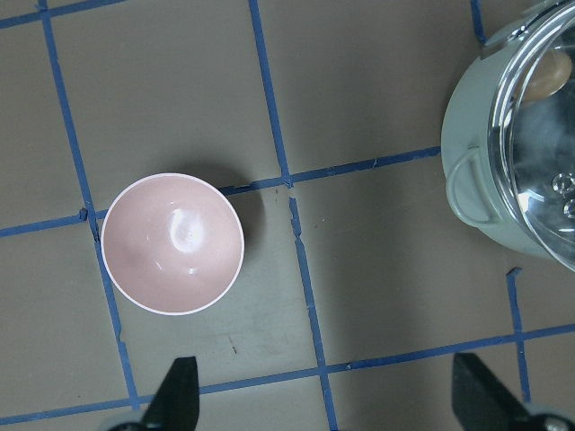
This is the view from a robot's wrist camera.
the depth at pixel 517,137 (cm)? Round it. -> 44 cm
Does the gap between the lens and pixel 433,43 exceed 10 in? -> yep
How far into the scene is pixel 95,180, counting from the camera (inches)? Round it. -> 19 in
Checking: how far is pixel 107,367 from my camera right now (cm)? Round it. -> 52 cm
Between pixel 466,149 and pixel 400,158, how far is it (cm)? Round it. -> 10 cm
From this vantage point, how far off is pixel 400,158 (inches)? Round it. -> 19 in
